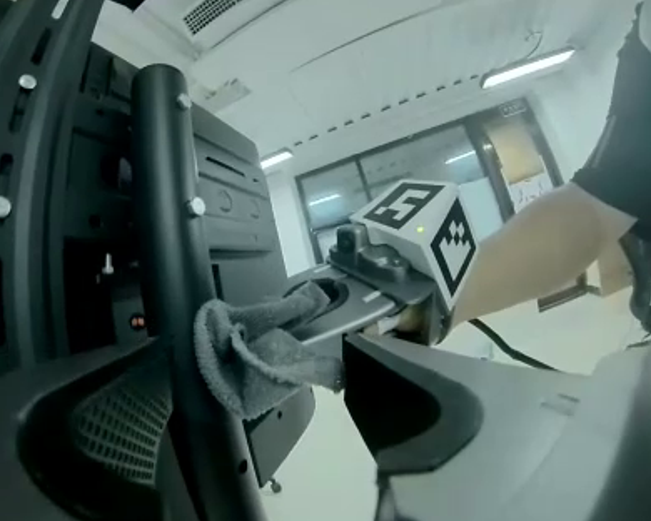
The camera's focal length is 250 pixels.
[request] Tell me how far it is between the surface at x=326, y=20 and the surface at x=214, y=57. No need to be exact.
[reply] Approximately 0.72 meters.
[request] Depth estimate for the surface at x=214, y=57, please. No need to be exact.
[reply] Approximately 1.11 meters.
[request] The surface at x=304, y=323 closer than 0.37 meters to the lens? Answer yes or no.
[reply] Yes.
